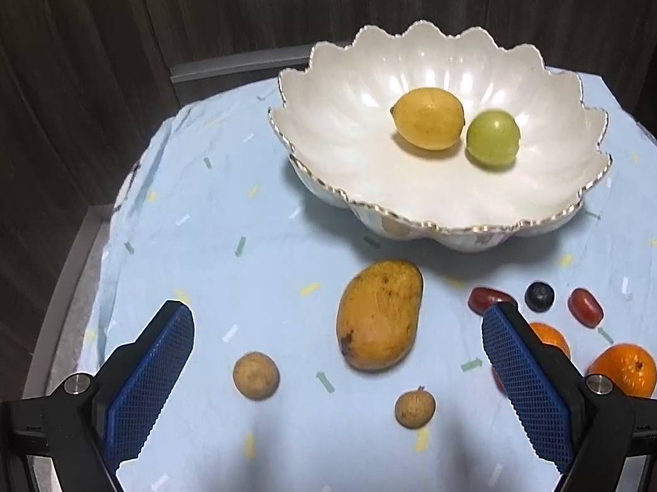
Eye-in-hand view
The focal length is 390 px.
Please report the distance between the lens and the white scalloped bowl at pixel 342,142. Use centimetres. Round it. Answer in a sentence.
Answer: In this image, the depth of the white scalloped bowl at pixel 342,142 is roughly 35 centimetres.
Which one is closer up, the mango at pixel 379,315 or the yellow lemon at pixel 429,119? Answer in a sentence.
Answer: Comparing the mango at pixel 379,315 with the yellow lemon at pixel 429,119, the nearer to the camera is the mango.
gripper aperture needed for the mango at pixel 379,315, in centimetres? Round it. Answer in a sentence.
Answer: The physical width of the mango at pixel 379,315 comes out to 5 centimetres.
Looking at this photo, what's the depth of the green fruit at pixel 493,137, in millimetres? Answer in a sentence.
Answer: The green fruit at pixel 493,137 appears at a camera distance of 298 millimetres.
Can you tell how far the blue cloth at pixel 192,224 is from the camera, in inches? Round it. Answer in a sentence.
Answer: The blue cloth at pixel 192,224 has a depth from the camera of 12 inches.
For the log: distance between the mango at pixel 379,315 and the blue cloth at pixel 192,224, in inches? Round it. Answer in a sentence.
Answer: The direct distance between the mango at pixel 379,315 and the blue cloth at pixel 192,224 works out to 7 inches.
